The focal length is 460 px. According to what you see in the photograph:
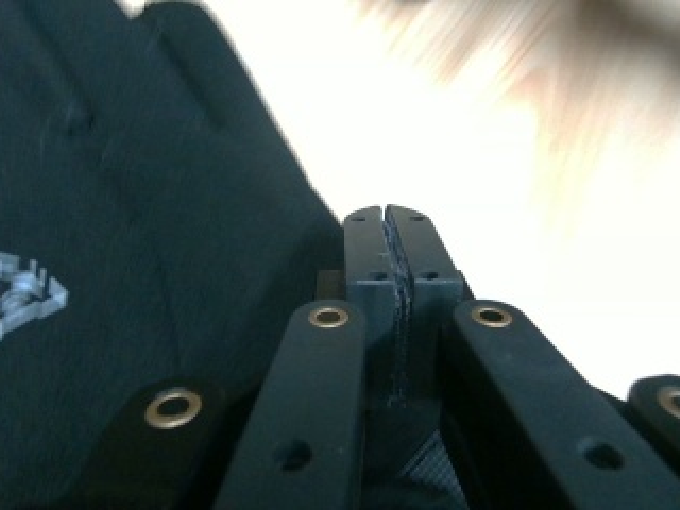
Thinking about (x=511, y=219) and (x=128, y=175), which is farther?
(x=511, y=219)

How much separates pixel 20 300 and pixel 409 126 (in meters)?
0.117

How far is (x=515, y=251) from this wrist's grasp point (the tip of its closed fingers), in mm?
56

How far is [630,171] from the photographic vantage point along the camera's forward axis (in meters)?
0.179

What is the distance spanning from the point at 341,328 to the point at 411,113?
0.102 m

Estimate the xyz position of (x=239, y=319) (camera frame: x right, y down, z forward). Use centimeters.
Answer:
(-2.3, 1.5, 10.6)

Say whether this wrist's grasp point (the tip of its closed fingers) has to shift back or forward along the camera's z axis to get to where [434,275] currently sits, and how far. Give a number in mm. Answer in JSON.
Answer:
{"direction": "back", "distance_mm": 26}

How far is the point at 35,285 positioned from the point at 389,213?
8.1cm

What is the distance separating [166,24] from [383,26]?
7.5 centimetres

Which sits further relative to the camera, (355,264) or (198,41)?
(198,41)

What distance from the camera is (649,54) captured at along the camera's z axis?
21.5 cm

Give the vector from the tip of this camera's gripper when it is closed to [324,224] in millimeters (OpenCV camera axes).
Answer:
(-17, -10, 8)

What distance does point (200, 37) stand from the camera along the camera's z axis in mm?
132

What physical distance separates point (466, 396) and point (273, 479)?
0.036 m

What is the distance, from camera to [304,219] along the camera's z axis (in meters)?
0.118

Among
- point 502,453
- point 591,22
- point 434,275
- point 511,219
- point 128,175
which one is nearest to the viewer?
point 502,453

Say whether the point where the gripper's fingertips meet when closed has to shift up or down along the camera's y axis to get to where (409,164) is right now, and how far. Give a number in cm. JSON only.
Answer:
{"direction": "up", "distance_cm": 3.1}

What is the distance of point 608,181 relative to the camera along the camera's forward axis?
0.567 ft

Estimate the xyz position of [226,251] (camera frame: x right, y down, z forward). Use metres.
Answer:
(-0.027, -0.001, 0.111)

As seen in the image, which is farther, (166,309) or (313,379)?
(166,309)

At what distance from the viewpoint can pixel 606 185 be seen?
17.2 cm

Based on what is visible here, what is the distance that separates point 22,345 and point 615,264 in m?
0.173

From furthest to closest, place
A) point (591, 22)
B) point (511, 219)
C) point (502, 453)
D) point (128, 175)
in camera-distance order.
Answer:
1. point (591, 22)
2. point (511, 219)
3. point (128, 175)
4. point (502, 453)

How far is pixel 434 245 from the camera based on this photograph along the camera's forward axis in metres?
0.096

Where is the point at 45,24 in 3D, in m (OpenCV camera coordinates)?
(-0.075, -0.059, 0.119)

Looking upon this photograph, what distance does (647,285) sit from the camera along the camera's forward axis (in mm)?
160

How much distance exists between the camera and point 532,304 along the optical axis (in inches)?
5.56
